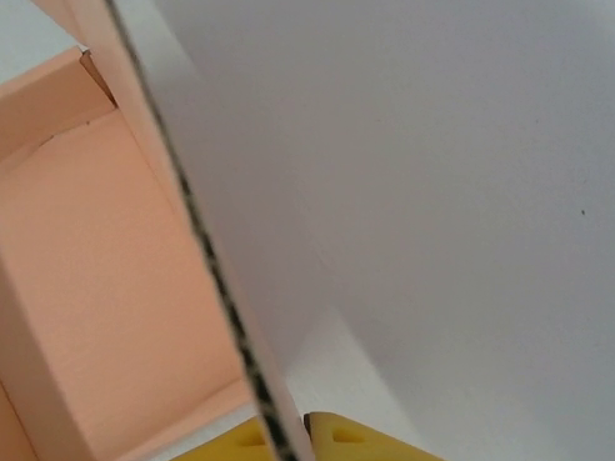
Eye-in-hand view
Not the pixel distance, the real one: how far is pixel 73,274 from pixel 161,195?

Looks like 49 millimeters.

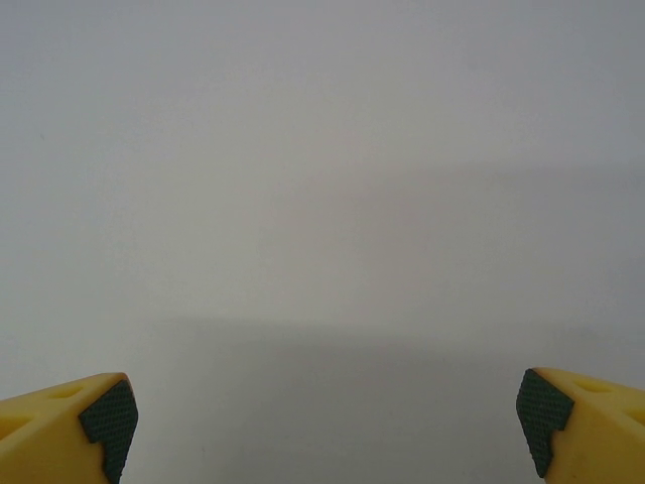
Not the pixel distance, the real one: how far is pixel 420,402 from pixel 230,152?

Looks like 151 millimeters.

